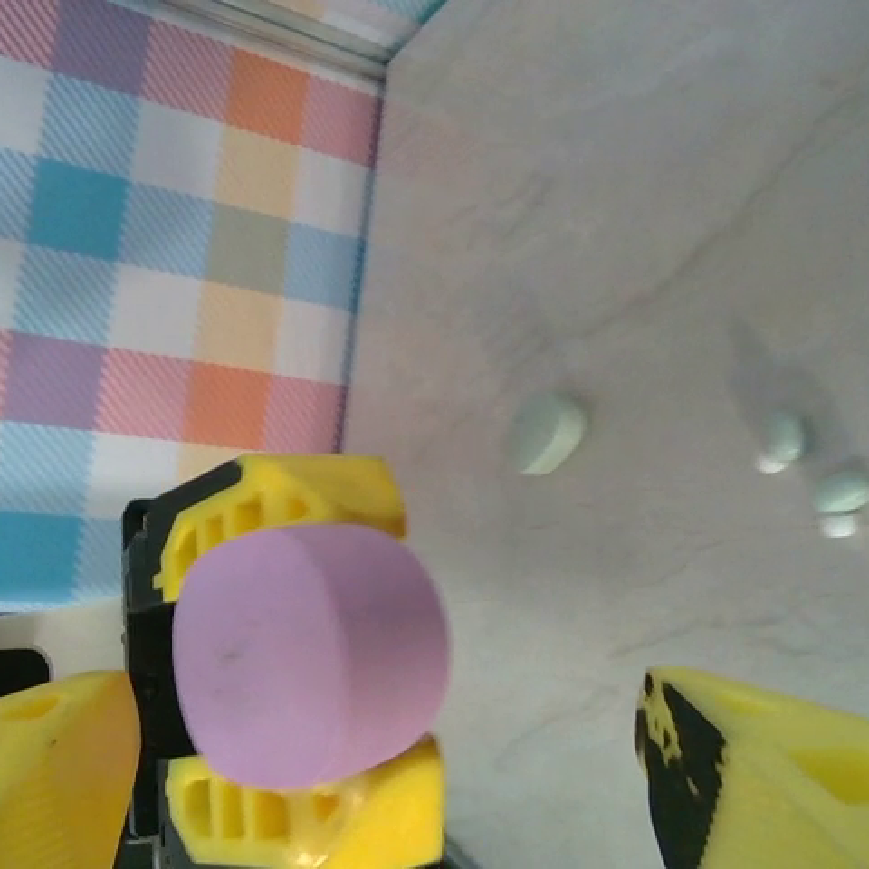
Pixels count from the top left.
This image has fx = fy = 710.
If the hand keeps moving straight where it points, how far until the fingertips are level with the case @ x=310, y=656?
0.011 m
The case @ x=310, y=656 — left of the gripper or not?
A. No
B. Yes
B.
